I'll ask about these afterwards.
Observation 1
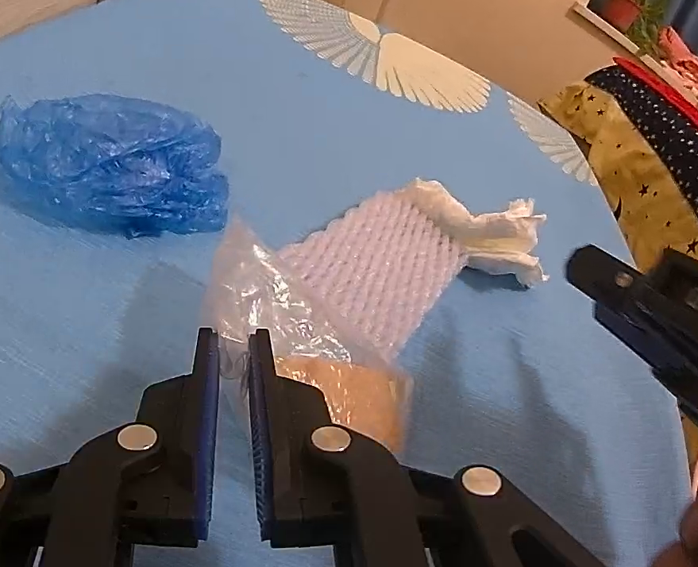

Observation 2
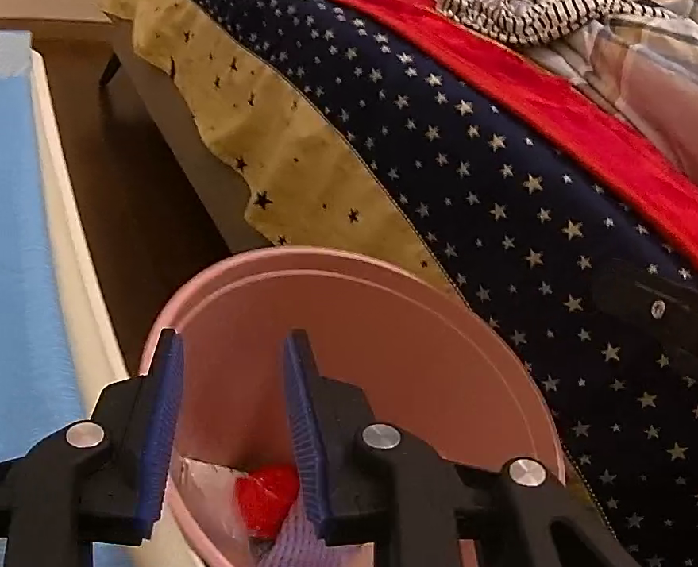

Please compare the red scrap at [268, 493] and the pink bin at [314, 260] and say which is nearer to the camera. pink bin
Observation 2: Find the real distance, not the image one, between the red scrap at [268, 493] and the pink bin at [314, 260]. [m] 0.221
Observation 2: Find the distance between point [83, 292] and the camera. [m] 0.211
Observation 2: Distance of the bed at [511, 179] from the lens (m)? 0.310
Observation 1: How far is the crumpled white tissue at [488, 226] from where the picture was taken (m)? 0.237
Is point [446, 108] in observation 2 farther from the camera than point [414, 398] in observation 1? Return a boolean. True
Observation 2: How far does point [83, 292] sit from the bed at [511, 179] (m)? 0.267
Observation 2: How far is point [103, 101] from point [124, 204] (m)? 0.415
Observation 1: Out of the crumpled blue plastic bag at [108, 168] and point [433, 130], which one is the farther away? point [433, 130]
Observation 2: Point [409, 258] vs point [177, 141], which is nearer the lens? point [409, 258]
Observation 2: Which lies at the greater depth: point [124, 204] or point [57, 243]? point [124, 204]
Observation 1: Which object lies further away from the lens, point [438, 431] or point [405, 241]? point [405, 241]
